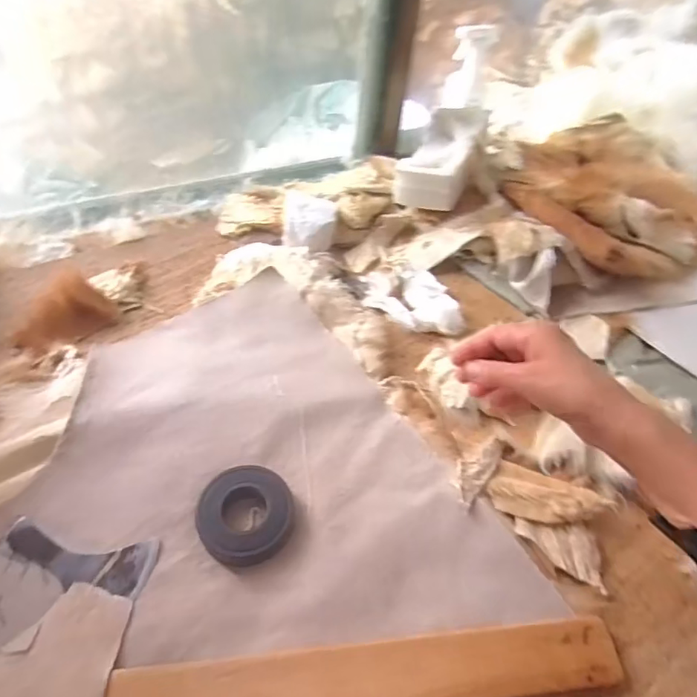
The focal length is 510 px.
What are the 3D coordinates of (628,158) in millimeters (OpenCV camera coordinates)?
(432, -293, 788)

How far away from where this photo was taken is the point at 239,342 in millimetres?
601

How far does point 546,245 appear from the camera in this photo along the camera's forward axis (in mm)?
669

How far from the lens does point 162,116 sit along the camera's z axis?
180.0cm

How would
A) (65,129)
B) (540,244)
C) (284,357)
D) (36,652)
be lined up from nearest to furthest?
(36,652), (284,357), (540,244), (65,129)

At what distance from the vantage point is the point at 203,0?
1.709 metres

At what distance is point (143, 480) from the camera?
0.483m

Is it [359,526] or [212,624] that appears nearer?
[212,624]

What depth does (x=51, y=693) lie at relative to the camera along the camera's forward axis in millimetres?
364

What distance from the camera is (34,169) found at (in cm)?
164.4

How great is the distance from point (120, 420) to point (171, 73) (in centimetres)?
164.7

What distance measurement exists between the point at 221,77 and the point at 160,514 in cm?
181.0

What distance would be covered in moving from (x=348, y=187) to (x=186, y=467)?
487mm

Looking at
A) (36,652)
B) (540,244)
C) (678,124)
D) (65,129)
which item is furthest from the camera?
(65,129)

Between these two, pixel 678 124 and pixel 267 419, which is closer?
pixel 267 419

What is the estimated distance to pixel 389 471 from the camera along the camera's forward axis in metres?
0.515

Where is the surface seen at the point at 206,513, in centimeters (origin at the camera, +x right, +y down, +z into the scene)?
(-12.8, 14.9, 46.0)

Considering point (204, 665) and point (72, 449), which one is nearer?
point (204, 665)

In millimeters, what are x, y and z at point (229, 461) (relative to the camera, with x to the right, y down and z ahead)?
(-120, 114, 513)

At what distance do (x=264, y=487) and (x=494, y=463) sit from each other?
23.8cm

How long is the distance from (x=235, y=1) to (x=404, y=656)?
7.976 feet

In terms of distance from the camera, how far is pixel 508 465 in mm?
537

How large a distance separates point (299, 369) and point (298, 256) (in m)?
0.171
